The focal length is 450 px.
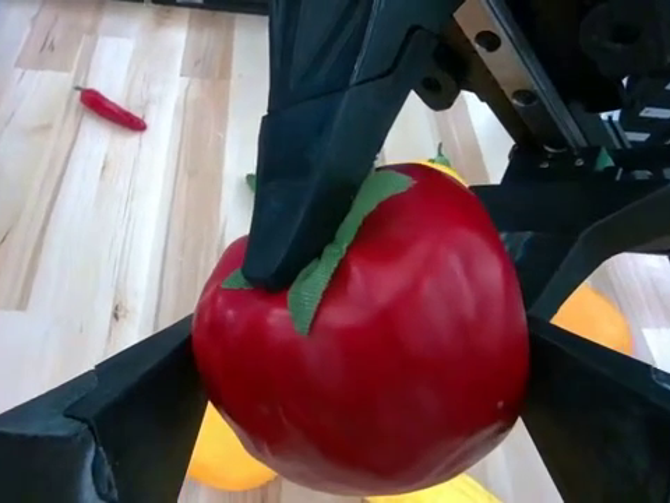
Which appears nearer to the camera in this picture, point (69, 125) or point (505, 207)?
point (505, 207)

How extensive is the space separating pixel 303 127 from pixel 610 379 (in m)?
0.065

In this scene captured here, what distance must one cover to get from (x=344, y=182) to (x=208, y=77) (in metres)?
0.358

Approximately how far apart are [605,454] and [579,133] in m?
0.098

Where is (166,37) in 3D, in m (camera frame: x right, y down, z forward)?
(-0.153, -0.195, 0.404)

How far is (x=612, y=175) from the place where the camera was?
0.133 meters

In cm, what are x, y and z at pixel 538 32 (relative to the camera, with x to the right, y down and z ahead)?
(5.1, -5.5, 11.5)

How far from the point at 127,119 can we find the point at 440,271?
1.108 ft

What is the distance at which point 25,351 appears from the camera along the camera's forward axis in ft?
0.822

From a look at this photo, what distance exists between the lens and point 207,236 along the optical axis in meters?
0.310

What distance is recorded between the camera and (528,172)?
149 mm

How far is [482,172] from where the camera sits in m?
0.389

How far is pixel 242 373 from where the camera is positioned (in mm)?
71

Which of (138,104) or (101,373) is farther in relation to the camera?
(138,104)

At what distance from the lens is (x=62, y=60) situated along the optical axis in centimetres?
36.8

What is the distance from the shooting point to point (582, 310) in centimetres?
27.2

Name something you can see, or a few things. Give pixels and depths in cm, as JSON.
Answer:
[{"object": "tomato", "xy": [366, 336], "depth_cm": 6.7}]

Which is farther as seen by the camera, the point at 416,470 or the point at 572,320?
the point at 572,320
